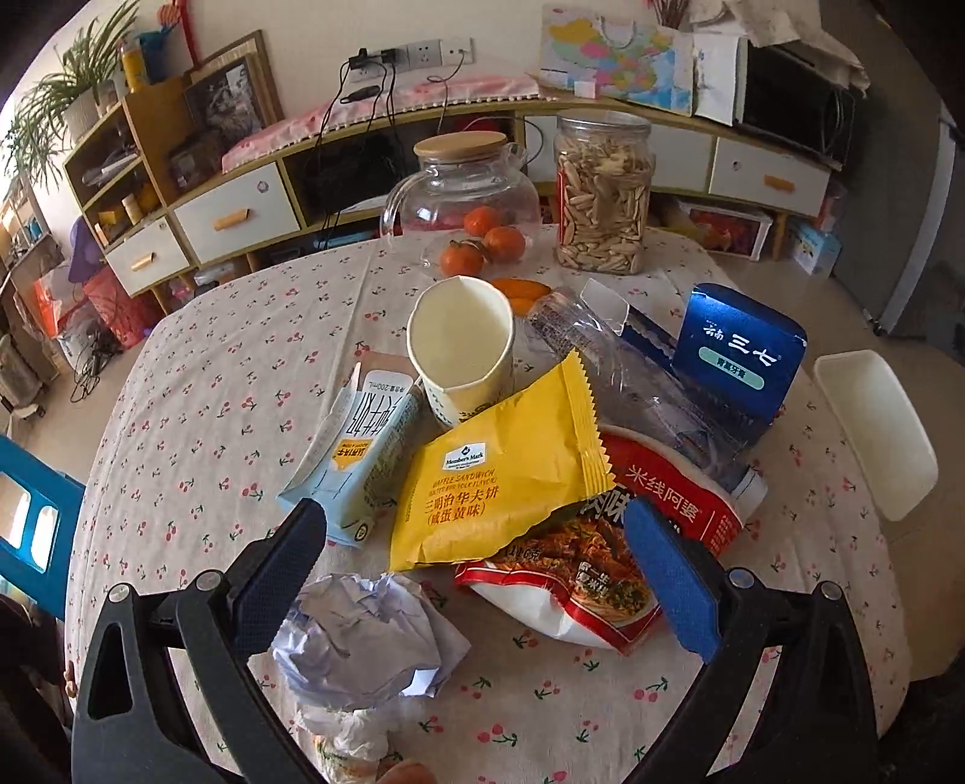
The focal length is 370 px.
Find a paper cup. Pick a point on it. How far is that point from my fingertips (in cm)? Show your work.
Where the fingertips would meet: pixel (474, 496), depth ~ 13.1 cm
Paper cup: pixel (461, 350), depth ~ 17.6 cm
Forward = object depth - fingertip depth = 17.6 - 13.1 = 4.5 cm
Right of the fingertips ~ -0.6 cm
Down from the fingertips ~ -5.8 cm
Total distance = sqrt(forward**2 + right**2 + down**2) = sqrt(4.5**2 + (-0.6)**2 + (-5.8)**2) = 7.4 cm
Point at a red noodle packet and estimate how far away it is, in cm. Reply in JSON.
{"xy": [610, 543], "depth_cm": 12.8}
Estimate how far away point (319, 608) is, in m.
0.12
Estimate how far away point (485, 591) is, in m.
0.14
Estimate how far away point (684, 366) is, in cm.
14.8
